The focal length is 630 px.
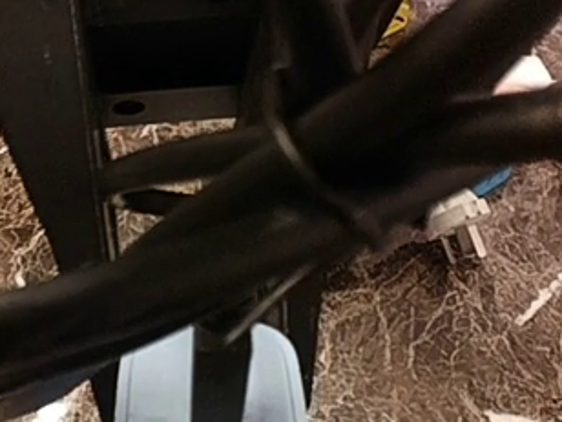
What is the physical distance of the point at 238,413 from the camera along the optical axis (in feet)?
0.26

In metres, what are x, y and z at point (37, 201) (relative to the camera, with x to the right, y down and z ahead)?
(-0.038, -0.001, 0.093)

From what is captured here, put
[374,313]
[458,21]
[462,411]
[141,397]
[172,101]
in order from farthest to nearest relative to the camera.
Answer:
1. [374,313]
2. [462,411]
3. [172,101]
4. [141,397]
5. [458,21]

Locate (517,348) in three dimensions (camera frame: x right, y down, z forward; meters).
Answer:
(0.110, 0.062, 0.271)

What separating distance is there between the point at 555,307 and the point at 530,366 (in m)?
0.04

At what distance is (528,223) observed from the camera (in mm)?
333

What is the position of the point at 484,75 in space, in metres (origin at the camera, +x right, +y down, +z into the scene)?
(0.015, -0.010, 0.045)

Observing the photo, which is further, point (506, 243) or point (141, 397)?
point (506, 243)

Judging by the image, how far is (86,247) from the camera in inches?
3.75

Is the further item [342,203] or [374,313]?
[374,313]

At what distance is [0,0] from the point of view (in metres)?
0.09

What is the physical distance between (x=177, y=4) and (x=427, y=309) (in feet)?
0.71

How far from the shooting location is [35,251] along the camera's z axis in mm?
301

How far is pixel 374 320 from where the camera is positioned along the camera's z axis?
28.1cm

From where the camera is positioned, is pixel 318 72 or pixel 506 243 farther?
pixel 506 243

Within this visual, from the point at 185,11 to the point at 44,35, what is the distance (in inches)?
1.13

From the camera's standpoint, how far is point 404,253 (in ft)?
1.02

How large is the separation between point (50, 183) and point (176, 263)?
0.165ft

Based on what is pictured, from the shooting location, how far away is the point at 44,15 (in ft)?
0.30

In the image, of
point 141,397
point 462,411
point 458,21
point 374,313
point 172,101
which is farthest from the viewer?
point 374,313

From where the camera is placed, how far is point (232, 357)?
0.241ft

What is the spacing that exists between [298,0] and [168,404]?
0.07 metres
